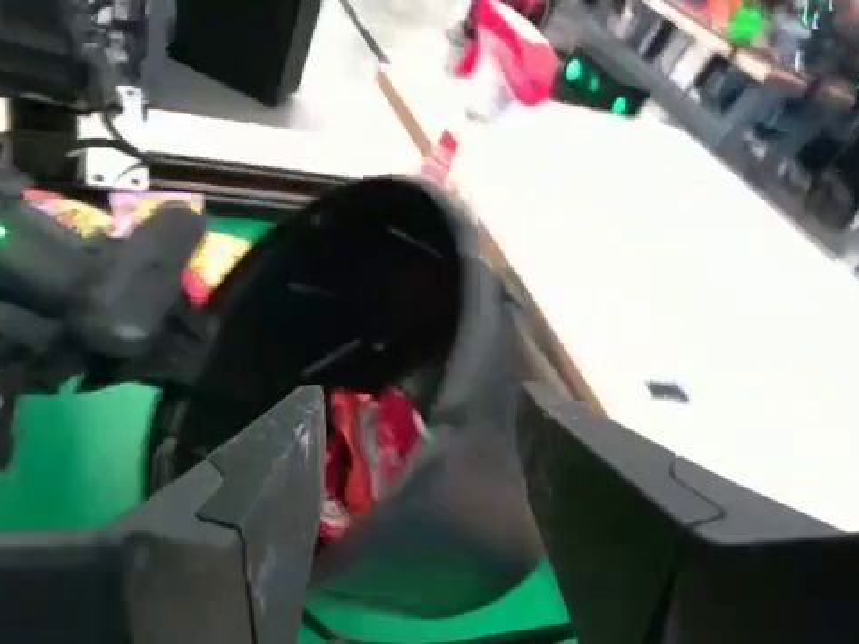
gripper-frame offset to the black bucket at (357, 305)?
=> 0.014 meters left, 0.048 meters down and 0.203 meters forward.
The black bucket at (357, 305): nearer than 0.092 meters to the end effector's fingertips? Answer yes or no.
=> No.
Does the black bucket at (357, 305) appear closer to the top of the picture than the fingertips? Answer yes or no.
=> Yes.
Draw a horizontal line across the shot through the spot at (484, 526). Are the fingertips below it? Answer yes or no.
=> No.
